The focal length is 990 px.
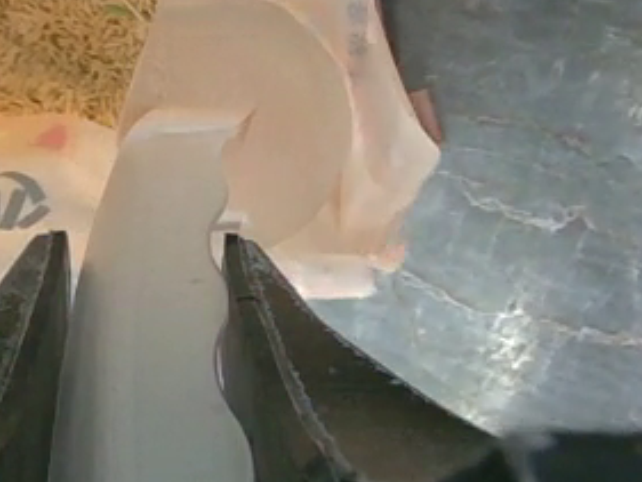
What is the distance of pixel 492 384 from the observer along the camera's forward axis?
1.294 ft

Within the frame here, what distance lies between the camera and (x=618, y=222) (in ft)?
1.20

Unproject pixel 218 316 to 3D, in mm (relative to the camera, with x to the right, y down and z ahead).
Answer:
(-14, 10, 134)

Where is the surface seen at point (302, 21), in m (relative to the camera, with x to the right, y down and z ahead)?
(-0.004, -0.045, 0.199)

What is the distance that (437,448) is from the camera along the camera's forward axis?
0.08 m

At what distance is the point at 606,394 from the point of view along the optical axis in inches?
15.15

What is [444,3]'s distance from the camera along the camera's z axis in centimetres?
35.6

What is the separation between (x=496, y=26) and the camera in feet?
1.16

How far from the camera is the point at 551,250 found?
0.37m

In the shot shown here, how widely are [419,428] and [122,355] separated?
0.182 ft

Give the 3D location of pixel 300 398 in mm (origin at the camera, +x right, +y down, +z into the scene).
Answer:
(-2, 14, 88)

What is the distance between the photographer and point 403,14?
1.183 feet

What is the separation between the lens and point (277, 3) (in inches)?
7.73
